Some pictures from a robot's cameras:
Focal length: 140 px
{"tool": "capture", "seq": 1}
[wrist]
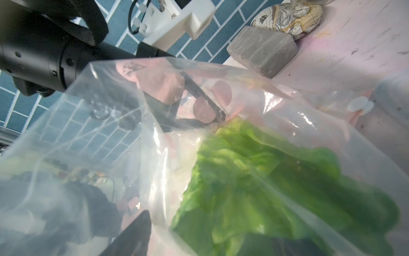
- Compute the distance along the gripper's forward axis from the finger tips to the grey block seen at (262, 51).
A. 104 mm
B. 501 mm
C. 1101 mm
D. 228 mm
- D
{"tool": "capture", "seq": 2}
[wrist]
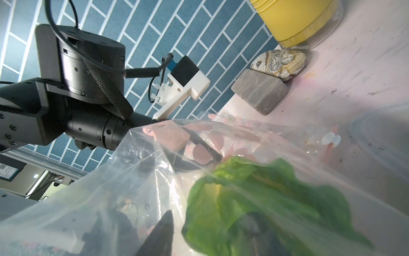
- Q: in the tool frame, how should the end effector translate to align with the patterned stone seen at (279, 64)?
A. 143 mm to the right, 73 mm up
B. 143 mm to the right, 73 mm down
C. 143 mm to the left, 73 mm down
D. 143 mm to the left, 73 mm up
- A
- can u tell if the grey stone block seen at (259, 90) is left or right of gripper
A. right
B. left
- A
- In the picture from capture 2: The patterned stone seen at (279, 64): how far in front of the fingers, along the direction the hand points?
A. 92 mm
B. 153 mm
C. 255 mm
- C
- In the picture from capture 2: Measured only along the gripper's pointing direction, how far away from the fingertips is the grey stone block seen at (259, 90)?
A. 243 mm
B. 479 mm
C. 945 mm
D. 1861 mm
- A
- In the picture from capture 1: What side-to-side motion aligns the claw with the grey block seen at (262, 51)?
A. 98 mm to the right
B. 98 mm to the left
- A
